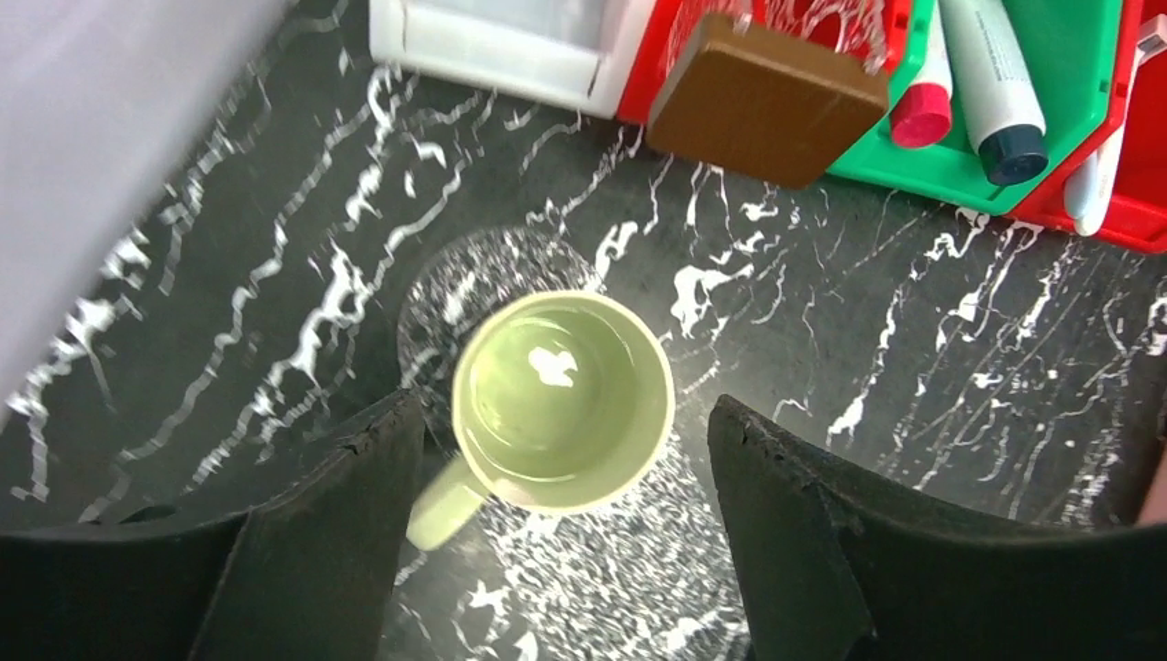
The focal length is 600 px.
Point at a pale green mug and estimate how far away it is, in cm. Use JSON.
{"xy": [562, 400], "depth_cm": 27.6}
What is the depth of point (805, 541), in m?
0.087
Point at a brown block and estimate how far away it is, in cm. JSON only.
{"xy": [765, 101], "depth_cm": 22.3}
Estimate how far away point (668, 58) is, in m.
0.270
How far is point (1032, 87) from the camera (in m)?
0.326
